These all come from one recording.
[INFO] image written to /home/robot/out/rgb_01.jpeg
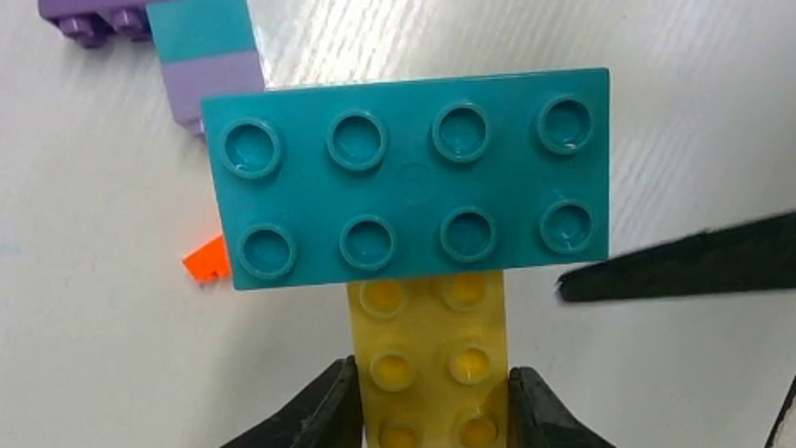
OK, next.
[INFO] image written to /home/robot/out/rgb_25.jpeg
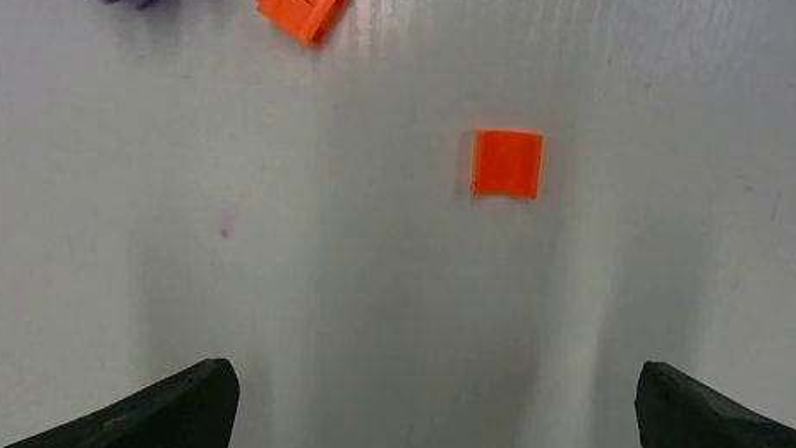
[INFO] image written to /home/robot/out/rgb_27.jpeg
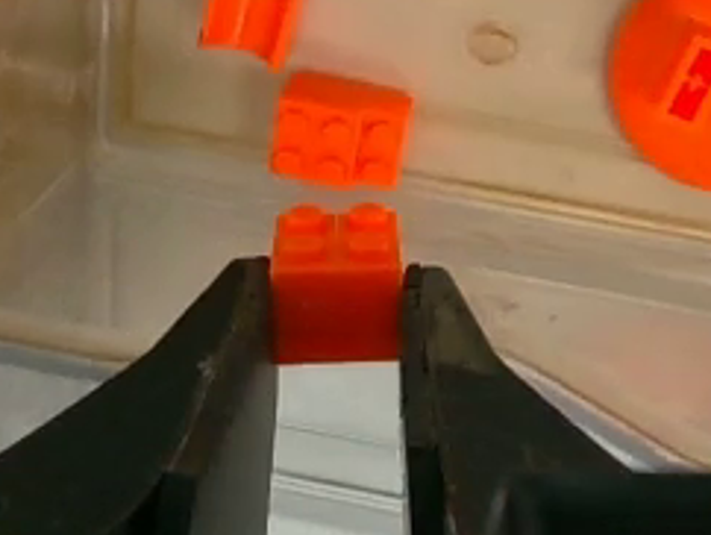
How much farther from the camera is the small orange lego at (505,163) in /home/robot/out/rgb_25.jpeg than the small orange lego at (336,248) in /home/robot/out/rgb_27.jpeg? 0.024 m.
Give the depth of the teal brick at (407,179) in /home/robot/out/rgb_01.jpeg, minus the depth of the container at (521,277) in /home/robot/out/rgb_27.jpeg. -0.125 m.
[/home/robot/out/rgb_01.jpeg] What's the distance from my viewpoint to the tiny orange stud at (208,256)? About 0.240 m.
